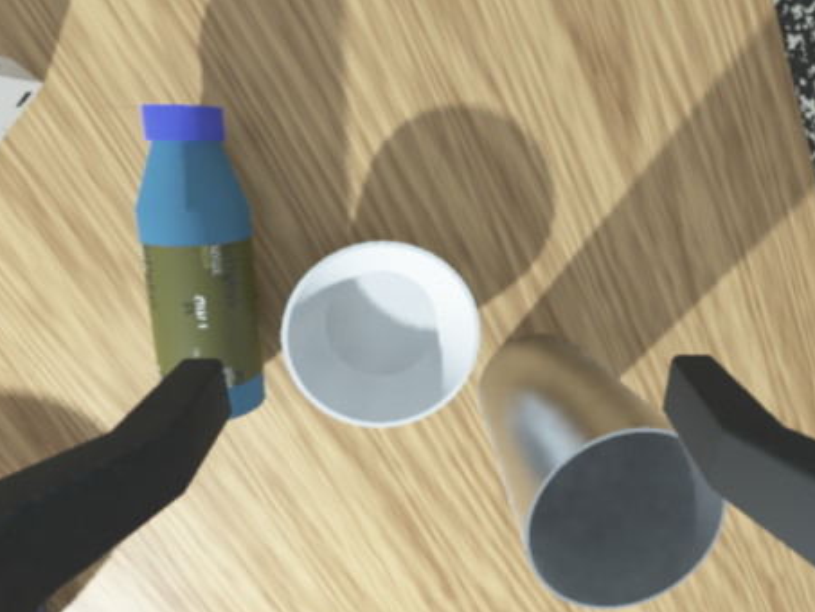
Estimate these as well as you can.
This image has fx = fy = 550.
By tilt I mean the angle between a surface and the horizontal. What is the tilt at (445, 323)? Approx. 50°.
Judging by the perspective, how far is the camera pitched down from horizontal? Approx. 73°.
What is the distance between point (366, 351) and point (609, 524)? Approx. 13.9 cm.
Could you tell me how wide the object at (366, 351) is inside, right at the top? Approx. 8.6 cm.
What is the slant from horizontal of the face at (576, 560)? Approx. 87°.
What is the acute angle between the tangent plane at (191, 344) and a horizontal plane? Approx. 2°.
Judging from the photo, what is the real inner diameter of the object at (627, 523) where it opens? Approx. 7.4 cm.
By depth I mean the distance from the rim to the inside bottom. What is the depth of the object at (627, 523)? Approx. 10.8 cm.
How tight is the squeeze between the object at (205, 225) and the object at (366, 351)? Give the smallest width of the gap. Approx. 1.1 cm.
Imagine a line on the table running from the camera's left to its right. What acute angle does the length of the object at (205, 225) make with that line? Approx. 89°.
